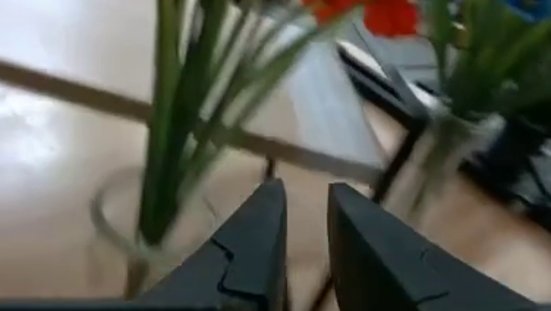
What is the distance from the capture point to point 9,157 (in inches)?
14.23

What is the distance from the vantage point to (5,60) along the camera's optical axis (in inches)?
7.73

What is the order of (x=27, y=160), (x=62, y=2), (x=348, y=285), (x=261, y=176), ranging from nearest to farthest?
(x=348, y=285)
(x=62, y=2)
(x=27, y=160)
(x=261, y=176)

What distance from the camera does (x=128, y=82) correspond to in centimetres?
21.5

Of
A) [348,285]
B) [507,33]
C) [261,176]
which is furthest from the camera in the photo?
[261,176]

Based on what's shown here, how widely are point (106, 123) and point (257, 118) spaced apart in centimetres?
25.6

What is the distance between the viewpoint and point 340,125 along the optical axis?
10.34 inches

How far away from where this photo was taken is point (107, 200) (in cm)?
36.4

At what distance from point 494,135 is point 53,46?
1.785ft

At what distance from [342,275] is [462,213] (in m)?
0.500

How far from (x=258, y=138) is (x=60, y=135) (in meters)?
0.253

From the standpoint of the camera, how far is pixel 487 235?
1.736 feet

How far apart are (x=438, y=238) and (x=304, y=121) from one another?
300 mm

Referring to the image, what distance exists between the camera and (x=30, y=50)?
0.208 metres

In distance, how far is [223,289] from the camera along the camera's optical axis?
6.2cm

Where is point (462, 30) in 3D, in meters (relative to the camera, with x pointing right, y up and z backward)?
(0.132, 0.089, -0.333)

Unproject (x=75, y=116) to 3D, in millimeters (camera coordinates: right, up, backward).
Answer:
(-185, 36, -433)

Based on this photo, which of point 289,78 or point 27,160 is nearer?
point 289,78

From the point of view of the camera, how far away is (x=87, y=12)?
0.263m

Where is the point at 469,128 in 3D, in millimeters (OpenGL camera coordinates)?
(147, 21, -361)

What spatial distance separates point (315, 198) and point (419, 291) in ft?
1.326

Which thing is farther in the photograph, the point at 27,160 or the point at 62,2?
the point at 27,160

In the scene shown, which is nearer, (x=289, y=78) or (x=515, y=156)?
(x=289, y=78)
